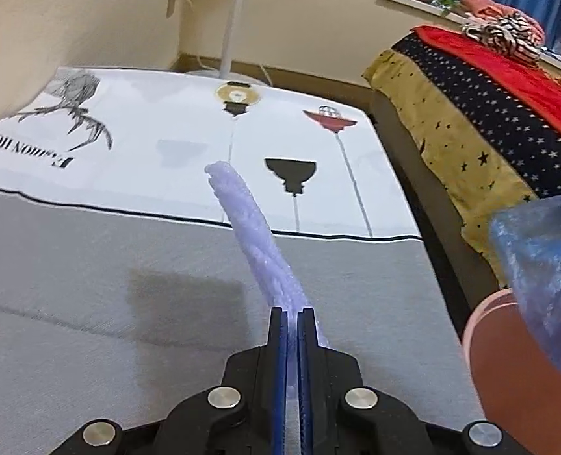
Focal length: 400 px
### With the spot at pixel (54, 363) as zero, what's the depth of the spot at pixel (167, 144)? Say it as you would aloud.
twenty-two centimetres

### Which is further into the scene, the spot at pixel (20, 141) or the spot at pixel (335, 62)?
the spot at pixel (335, 62)

### Please compute the straight-line distance between the spot at pixel (166, 426) and the spot at pixel (20, 141). Say it as you would aloud.
forty-one centimetres

### how far apart the spot at pixel (378, 368) and the spot at pixel (335, 62)
Say it as you would aloud.
one hundred fifty-one centimetres

### Does the camera see the spot at pixel (166, 426) at a greater distance than the spot at pixel (171, 295)? Reply YES or NO.
NO

